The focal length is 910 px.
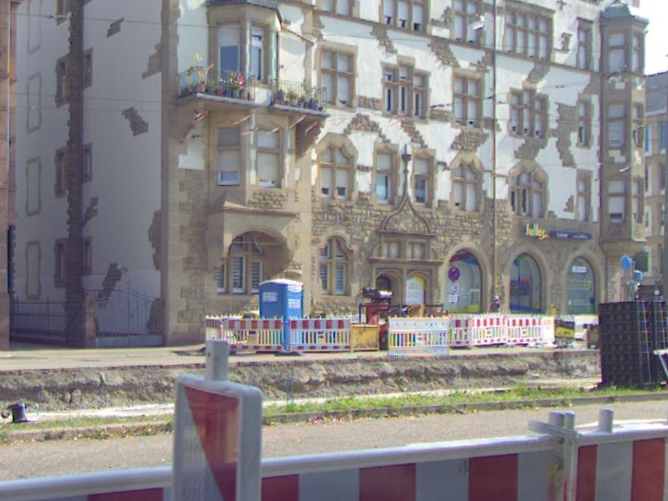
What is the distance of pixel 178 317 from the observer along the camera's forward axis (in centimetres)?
3198

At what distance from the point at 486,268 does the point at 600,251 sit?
28.1 feet

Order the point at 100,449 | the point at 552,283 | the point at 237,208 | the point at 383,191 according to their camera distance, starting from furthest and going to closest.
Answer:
the point at 552,283 > the point at 383,191 > the point at 237,208 > the point at 100,449

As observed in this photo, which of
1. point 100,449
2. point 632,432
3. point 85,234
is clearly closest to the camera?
point 632,432

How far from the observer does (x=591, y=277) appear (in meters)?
49.2

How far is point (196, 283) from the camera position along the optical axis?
3251cm

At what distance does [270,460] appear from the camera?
7570 mm

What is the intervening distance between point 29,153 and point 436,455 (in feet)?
115

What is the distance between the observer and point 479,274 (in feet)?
143

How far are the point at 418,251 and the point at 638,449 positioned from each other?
37.3 m

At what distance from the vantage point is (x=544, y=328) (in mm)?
37373

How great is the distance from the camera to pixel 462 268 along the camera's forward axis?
43647 mm

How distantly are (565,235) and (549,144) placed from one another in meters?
4.39

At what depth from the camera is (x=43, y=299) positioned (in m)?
38.1

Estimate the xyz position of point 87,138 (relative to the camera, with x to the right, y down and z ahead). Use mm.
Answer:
(-9996, -4457, 36146)

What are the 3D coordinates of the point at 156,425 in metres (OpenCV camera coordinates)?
(-1.83, 1.74, 9.16)

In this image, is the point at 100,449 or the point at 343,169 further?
the point at 343,169

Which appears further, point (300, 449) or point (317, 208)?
point (317, 208)

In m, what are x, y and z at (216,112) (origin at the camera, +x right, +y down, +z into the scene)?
(-4.27, -4.80, 32.93)

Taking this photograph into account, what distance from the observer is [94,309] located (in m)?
35.5

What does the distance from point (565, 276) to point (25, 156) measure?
26950 mm

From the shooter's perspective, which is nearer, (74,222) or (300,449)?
(300,449)

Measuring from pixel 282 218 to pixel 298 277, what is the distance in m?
2.79
